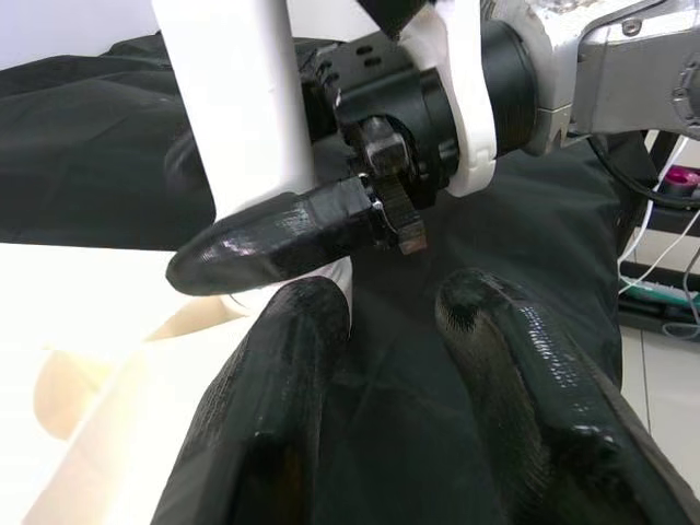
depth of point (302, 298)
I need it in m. approx. 0.085 metres
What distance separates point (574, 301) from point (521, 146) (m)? approx. 0.106 metres
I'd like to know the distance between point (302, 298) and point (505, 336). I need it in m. approx. 0.037 metres
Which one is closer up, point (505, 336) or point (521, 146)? point (505, 336)
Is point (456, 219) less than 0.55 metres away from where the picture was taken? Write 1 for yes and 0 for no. 1
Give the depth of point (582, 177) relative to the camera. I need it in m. approx. 0.299 metres
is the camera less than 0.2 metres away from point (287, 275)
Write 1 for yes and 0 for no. 1
